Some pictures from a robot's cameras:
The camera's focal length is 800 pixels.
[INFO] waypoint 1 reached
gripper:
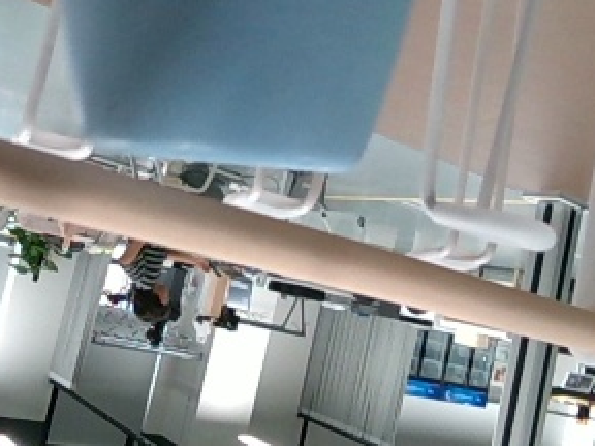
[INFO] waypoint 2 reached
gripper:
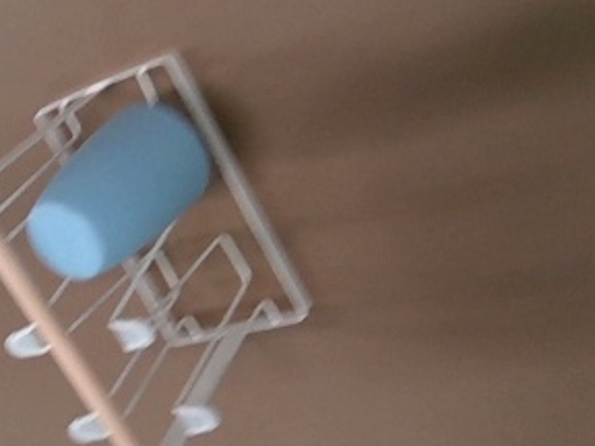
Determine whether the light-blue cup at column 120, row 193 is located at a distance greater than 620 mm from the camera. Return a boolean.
False

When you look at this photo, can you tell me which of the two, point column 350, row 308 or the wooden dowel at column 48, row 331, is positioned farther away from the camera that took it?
Point column 350, row 308

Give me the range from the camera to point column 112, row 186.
466 mm

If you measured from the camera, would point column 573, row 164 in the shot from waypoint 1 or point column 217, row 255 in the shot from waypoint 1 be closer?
Point column 217, row 255 in the shot from waypoint 1

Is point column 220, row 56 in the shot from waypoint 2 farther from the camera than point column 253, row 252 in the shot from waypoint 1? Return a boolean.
True

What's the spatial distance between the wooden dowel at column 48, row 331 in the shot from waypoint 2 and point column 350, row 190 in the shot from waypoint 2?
222 mm

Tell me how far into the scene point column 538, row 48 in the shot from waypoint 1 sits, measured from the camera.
508 mm

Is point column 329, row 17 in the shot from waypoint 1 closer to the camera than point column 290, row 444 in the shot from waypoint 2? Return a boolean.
True

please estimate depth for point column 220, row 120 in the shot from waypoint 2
559 mm

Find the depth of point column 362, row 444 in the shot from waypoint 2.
698 mm

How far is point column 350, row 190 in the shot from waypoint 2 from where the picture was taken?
560 mm

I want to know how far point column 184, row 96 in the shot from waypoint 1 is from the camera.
171 mm

